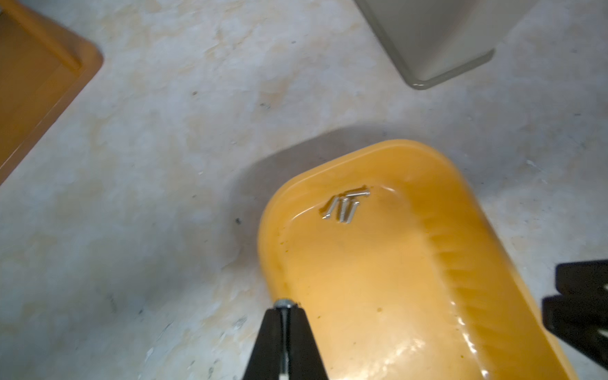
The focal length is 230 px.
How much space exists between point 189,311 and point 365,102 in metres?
0.271

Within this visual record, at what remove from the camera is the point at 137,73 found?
0.853 feet

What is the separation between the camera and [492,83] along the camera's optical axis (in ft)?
0.942

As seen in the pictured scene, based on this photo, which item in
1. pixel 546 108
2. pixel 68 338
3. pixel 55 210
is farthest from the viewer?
pixel 546 108

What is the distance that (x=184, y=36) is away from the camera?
0.906 feet

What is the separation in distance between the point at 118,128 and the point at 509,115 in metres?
0.442

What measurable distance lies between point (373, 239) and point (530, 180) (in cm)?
18.7

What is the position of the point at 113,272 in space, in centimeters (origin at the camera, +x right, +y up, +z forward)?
(-17.8, -7.2, 20.8)

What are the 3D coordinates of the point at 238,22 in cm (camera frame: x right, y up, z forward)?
(-8.4, 19.9, 28.6)

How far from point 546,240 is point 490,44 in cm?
20.8

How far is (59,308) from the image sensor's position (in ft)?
0.651

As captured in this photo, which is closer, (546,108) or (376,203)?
(376,203)

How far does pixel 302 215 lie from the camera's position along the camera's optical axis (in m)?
0.229

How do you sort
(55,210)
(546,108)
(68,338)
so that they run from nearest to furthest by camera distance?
(68,338) → (55,210) → (546,108)

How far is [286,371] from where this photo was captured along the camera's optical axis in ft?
0.245

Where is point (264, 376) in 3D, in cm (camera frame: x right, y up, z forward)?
(-1.0, -4.6, 6.1)

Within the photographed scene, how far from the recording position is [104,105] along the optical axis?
0.248 meters

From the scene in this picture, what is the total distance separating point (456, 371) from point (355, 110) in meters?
0.250

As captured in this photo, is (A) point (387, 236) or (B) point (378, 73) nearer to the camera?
(A) point (387, 236)

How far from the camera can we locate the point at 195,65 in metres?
0.267

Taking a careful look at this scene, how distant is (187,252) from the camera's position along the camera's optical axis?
0.217 meters

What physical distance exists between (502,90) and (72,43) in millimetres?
513
